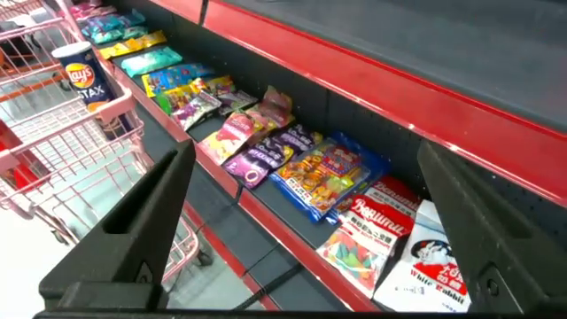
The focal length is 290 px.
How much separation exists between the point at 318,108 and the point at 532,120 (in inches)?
24.87

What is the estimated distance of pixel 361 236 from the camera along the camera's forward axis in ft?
1.845

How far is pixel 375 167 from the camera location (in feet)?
2.281

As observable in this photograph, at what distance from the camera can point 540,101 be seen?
211mm

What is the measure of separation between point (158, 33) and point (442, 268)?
1409 mm

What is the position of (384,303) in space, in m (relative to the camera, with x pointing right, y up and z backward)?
(0.171, -0.245, -0.502)

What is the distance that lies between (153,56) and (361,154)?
0.921 metres

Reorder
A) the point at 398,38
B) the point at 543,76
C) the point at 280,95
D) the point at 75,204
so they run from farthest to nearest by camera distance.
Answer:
the point at 75,204, the point at 280,95, the point at 398,38, the point at 543,76

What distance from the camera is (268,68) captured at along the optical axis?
888 mm

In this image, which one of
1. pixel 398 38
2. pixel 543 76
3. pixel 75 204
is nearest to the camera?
pixel 543 76

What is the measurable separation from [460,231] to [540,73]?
23.1 centimetres

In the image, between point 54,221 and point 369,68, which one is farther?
point 54,221

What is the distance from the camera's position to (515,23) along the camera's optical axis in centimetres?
33.7

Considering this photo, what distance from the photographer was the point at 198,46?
1152 mm

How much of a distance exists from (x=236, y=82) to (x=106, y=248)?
1.062m

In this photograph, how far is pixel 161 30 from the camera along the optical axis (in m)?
1.349

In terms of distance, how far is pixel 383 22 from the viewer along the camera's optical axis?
325mm

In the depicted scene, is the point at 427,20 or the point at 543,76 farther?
the point at 427,20

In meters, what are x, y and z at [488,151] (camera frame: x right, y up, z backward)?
(0.145, 0.007, -0.209)

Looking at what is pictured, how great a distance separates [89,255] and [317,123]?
2.620 ft

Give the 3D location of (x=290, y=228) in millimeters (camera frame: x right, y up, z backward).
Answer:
(11, -143, -619)

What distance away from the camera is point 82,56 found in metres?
0.553

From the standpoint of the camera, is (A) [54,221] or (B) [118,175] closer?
(A) [54,221]
